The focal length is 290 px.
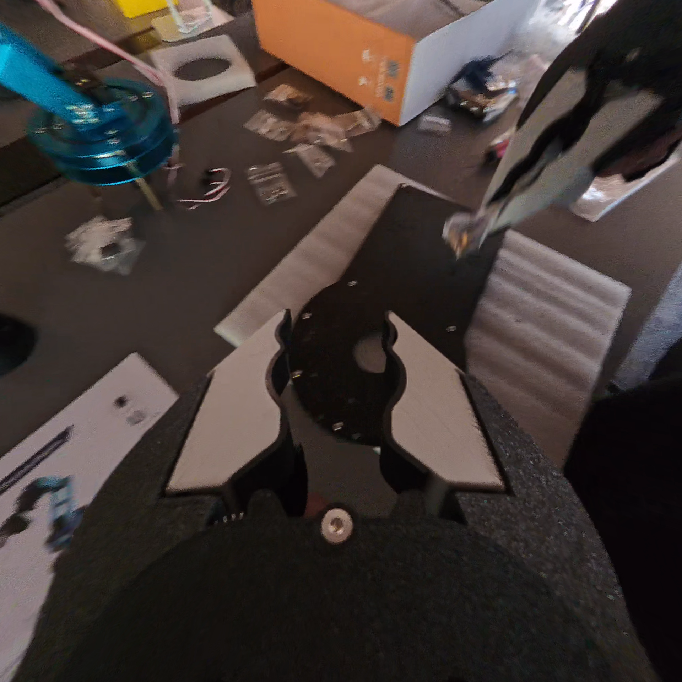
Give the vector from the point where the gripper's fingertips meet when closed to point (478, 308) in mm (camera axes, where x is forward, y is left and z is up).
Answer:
(129, -135, 18)

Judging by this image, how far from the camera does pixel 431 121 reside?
0.391 m

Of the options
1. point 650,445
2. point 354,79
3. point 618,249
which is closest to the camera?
point 650,445

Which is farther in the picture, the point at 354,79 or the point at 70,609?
the point at 354,79

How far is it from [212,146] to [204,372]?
11.98 inches

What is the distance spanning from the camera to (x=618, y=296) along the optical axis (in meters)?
0.292

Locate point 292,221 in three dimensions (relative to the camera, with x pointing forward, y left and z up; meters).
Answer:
(0.324, 0.055, 0.136)

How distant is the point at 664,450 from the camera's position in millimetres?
198

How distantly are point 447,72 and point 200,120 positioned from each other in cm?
33.9

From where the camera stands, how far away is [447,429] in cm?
7.5

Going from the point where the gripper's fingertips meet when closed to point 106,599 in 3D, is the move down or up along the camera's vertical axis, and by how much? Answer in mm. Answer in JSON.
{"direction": "down", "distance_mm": 56}

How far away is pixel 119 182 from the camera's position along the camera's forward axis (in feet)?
0.920

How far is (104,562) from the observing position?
0.164ft

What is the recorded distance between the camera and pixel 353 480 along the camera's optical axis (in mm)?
227

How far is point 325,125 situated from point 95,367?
0.384 metres

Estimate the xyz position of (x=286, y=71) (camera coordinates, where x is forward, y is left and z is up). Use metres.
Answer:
(0.438, 0.083, 0.413)

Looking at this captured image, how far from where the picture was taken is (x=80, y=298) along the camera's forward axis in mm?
283

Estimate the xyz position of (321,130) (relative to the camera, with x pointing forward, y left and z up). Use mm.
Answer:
(374, 25, 275)

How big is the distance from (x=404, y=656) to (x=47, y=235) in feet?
1.493

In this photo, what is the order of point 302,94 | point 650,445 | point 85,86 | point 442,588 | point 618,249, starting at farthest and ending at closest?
point 302,94, point 618,249, point 85,86, point 650,445, point 442,588

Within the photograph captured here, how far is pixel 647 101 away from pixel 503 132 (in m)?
0.274

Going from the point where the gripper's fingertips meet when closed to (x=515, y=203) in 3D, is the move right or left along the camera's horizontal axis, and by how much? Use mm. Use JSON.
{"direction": "right", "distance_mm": 126}

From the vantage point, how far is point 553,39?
1.451 ft

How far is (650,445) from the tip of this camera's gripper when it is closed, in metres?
0.246

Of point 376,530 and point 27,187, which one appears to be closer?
point 376,530

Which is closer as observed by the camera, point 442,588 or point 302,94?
point 442,588
